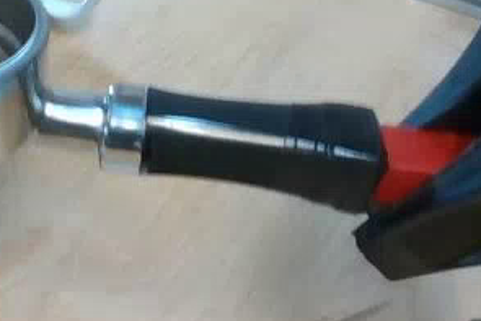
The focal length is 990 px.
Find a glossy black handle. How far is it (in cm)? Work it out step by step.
Position in the image: (315, 152)
Edges: (143, 140), (383, 161)
Size in the image = √((383 − 143)² + (161 − 140)²) = 241 px
True size ≈ 7.0 cm
Distance = focal length × true size ÷ size in the image = 990 × 7.0 ÷ 241 = 28.8 cm
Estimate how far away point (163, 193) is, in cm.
47.8
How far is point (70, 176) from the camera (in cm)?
47.8
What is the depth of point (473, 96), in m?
0.295
